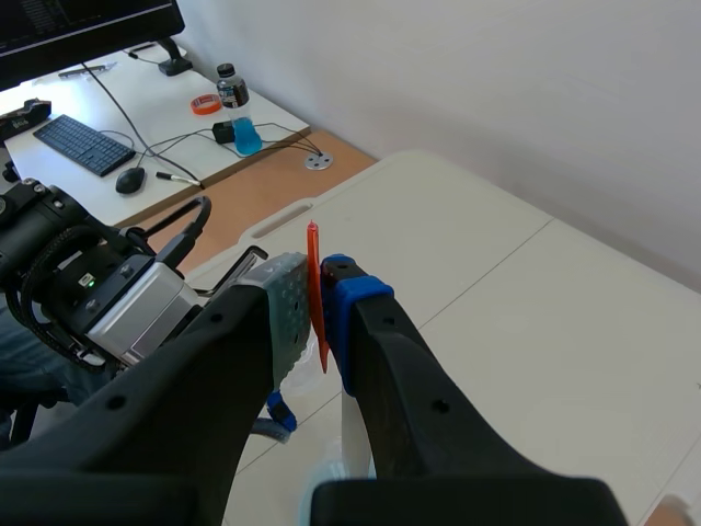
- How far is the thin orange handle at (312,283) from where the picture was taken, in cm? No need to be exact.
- 13 cm.
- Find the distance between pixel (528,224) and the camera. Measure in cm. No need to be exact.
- 58 cm.
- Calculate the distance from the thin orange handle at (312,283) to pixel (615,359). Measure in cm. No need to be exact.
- 43 cm.
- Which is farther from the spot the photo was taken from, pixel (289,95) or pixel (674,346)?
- Pixel (289,95).
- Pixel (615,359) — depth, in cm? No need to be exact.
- 44 cm.
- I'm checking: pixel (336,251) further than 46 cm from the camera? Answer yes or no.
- Yes.
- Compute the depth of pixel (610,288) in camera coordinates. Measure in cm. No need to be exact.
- 50 cm.
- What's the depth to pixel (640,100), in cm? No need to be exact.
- 54 cm.
